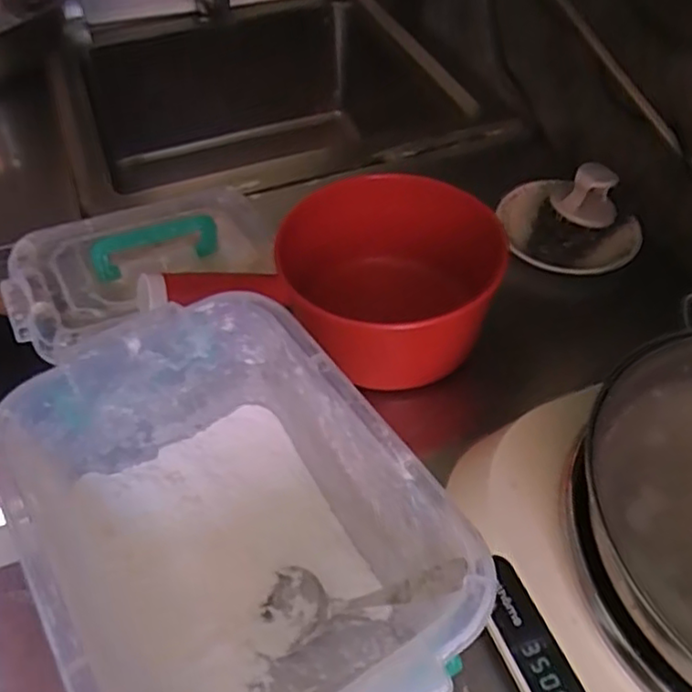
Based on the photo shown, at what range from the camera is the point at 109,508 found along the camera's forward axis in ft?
1.563

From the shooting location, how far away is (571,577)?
412 millimetres

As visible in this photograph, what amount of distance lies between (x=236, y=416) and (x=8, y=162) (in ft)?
2.072

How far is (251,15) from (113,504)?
1085 millimetres

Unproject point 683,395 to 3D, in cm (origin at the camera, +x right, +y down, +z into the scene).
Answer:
(22.6, 3.3, 44.5)

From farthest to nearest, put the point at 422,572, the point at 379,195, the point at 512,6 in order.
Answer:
the point at 512,6 → the point at 379,195 → the point at 422,572

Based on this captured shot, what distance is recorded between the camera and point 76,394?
407 millimetres

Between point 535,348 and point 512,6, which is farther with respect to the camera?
point 512,6

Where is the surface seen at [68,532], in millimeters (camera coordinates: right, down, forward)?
(-198, 133, 472)

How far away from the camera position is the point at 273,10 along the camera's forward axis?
1.280 metres

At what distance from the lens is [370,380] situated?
54.4cm

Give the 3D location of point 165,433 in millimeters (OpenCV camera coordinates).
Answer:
(-132, 64, 485)

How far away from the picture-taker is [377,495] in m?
0.370

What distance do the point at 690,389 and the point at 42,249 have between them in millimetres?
570

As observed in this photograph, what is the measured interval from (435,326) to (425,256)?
216 mm

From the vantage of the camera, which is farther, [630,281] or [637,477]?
[630,281]

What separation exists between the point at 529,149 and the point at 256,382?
1.939 ft

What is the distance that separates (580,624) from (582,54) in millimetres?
601

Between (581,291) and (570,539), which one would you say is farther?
(581,291)

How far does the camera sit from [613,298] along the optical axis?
2.221ft

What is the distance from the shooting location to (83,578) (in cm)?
48.2

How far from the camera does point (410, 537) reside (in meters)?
0.349

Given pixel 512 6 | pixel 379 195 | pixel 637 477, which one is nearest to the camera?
pixel 637 477
